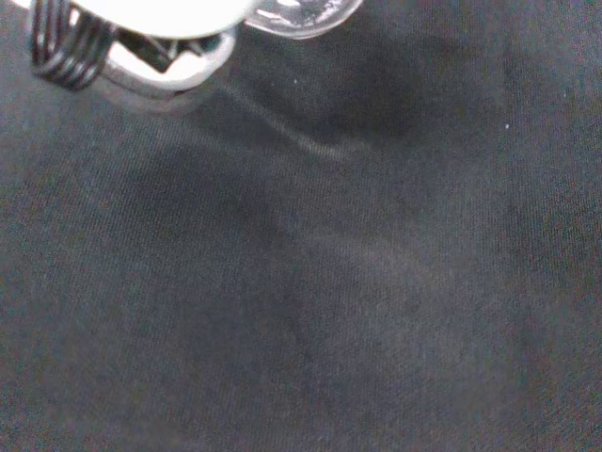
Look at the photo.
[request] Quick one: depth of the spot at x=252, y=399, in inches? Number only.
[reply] 4.5
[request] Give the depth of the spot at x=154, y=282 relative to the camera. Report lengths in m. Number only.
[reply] 0.122
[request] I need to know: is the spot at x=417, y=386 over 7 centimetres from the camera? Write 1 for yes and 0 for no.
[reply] 1
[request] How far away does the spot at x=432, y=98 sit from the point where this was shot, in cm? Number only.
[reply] 15.2
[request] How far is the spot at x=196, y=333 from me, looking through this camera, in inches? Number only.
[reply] 4.6
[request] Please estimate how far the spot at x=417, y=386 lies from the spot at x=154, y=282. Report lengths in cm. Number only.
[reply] 5.9
